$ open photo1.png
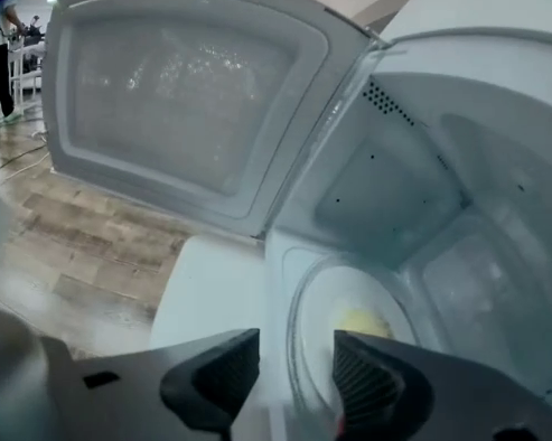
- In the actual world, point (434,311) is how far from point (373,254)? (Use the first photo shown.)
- ~14.6 cm
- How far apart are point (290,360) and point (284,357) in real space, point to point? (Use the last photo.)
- ~0.5 cm
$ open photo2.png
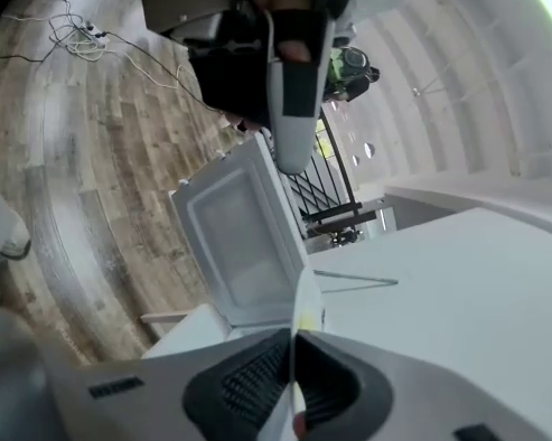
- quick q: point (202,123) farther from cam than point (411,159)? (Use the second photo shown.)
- No
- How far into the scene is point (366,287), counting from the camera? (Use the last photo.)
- ~77.8 cm
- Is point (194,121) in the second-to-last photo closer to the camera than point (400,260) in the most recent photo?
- Yes
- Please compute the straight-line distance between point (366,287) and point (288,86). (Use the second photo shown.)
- ~94.3 cm
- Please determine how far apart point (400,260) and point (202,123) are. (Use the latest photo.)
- ~179.2 cm
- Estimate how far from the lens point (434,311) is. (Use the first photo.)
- ~17.6 cm
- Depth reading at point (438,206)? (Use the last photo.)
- ~172.9 cm
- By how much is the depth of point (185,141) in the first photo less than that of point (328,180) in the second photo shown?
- 414.2 cm
